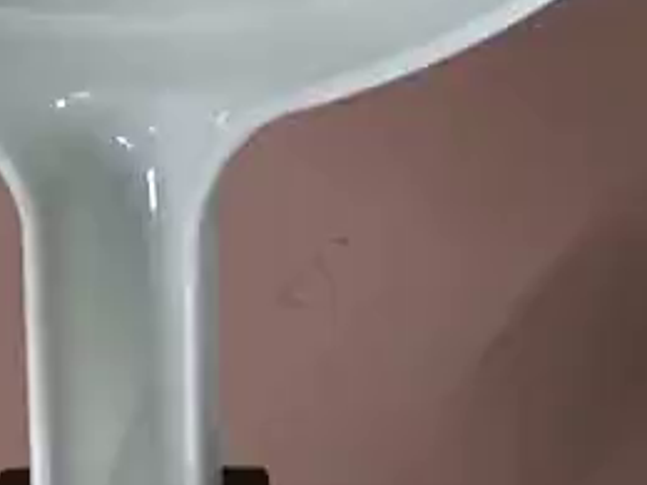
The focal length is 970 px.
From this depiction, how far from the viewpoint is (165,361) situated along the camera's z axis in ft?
0.480

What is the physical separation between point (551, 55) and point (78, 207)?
0.724 ft

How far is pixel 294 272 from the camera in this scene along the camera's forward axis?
0.343 m

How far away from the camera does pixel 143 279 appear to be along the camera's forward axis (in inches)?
5.82

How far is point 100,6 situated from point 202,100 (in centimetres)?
4.9

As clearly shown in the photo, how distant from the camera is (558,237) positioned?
1.108 ft

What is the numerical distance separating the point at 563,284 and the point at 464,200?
4.4cm

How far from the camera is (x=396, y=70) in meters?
0.156

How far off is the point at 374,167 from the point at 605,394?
110 millimetres

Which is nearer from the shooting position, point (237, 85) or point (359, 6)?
point (237, 85)

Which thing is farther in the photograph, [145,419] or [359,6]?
[359,6]

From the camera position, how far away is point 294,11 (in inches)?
7.36

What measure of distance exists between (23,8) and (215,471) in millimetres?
103

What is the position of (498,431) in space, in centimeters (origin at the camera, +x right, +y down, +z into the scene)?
(5.9, 6.5, 35.0)

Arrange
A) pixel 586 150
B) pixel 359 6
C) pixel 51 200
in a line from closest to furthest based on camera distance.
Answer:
pixel 51 200
pixel 359 6
pixel 586 150

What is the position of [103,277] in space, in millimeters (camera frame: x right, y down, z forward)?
(-34, 5, 146)

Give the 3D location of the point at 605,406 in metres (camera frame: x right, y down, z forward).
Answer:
(0.094, 0.055, 0.347)

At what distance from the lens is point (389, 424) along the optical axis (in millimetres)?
351

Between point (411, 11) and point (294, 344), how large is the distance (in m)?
0.193

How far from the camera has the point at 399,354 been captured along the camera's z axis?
1.136 ft

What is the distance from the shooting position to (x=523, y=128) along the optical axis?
33.2 centimetres

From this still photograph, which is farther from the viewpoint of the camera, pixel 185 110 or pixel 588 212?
pixel 588 212

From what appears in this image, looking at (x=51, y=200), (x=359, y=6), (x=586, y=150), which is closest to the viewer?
(x=51, y=200)
